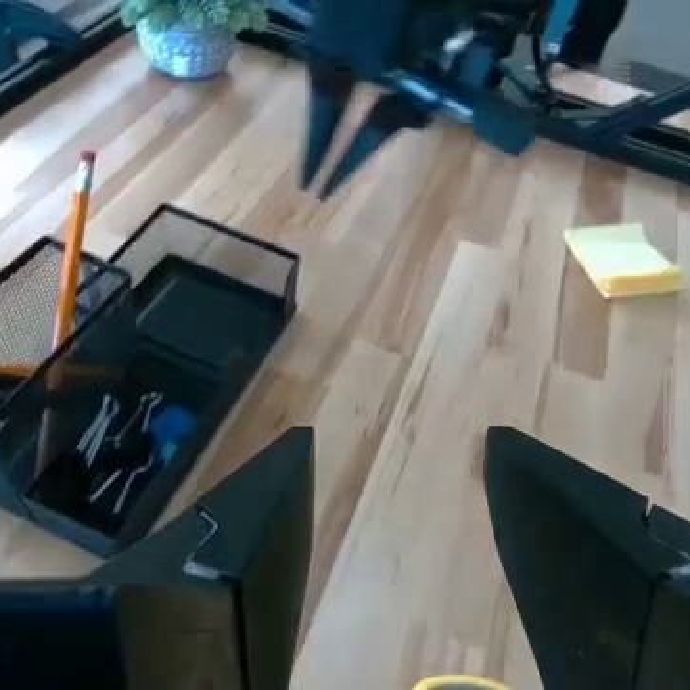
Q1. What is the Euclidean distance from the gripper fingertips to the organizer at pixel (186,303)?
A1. approx. 35.3 cm

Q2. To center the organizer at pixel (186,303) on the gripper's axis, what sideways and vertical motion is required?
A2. left 12.9 cm and down 6.2 cm

